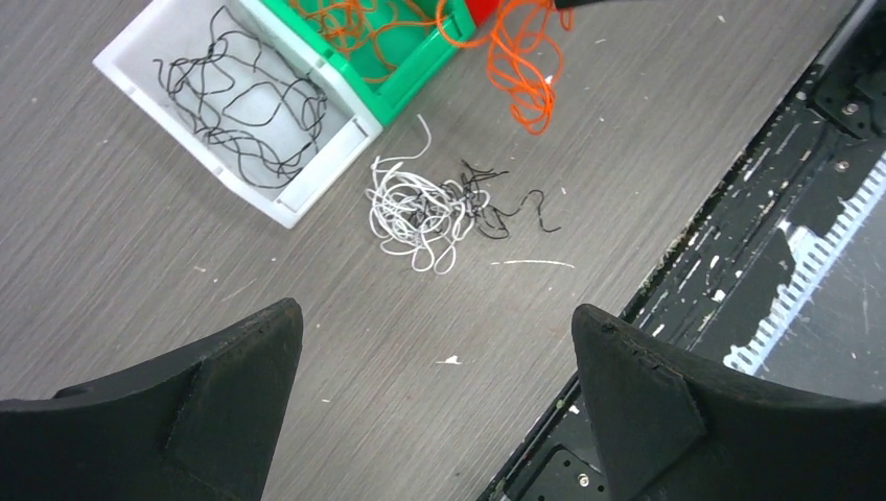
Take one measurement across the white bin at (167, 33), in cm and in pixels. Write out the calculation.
True span ≈ 11.7 cm
Edge pixels: (188, 149), (294, 35)
Span in pixels = √((294 - 188)² + (149 - 35)²) = 156 px
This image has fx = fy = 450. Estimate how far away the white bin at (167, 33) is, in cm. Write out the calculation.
Distance from the camera = focal length × true span / span in pixels = 450 × 11.7 / 156 = 33.8 cm
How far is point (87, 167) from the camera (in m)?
0.408
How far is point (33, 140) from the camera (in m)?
0.406
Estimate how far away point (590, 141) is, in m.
0.431
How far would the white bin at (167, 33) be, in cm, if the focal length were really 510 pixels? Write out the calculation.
Distance from the camera = focal length × true span / span in pixels = 510 × 11.7 / 156 = 38.2 cm
